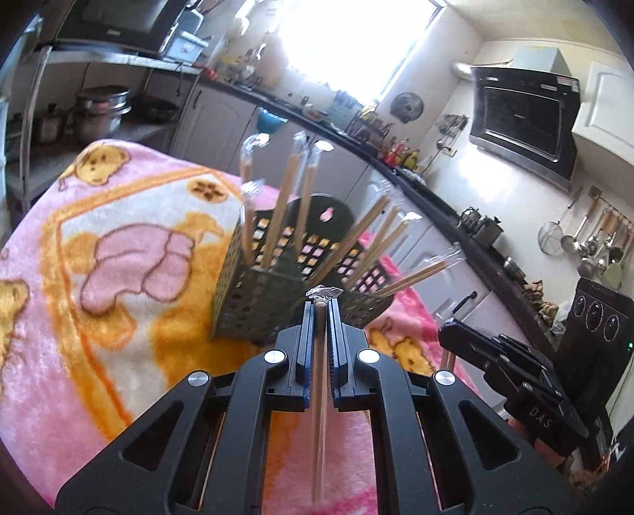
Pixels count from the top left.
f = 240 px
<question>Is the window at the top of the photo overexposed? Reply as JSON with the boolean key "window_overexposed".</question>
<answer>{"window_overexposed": true}</answer>
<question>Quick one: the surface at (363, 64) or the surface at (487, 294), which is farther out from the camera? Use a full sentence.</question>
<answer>Looking at the surface at (487, 294) and the surface at (363, 64), the one further back is the surface at (363, 64).</answer>
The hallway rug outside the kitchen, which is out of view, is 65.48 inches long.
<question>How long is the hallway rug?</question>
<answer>The hallway rug is 65.48 inches long.</answer>
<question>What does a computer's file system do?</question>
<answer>A file system organizes how data is stored, named and retrieved on a storage device.</answer>
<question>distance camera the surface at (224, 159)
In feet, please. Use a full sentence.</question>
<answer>The depth of the surface at (224, 159) is 4.7 ft.</answer>
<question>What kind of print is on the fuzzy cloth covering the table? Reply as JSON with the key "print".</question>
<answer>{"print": "cartoon bears"}</answer>
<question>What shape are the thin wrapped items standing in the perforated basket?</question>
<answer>Long, straight sticks</answer>
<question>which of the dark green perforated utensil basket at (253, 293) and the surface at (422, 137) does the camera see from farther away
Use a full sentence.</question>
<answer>Seen from the camera, of the dark green perforated utensil basket at (253, 293) and the surface at (422, 137) the further one is the surface at (422, 137).</answer>
